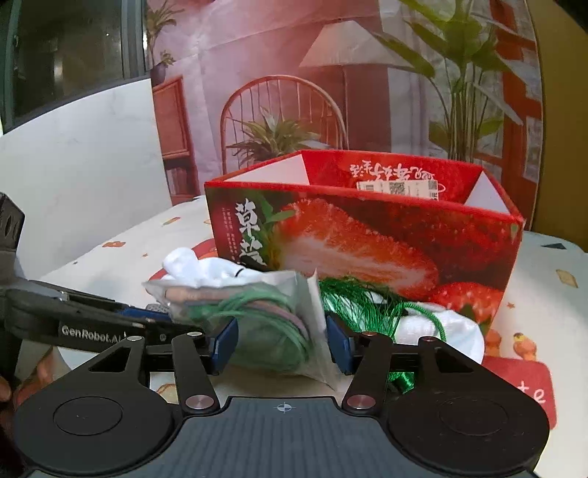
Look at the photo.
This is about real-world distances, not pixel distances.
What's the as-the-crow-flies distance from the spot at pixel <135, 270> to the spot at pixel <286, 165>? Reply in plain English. About 299 millimeters.
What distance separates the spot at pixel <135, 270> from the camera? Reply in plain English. Roughly 399 millimeters from the viewpoint.
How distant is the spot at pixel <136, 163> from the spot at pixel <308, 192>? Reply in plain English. Just about 1169 millimeters.
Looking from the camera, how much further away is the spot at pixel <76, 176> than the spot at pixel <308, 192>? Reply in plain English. My estimate is 717 millimeters.
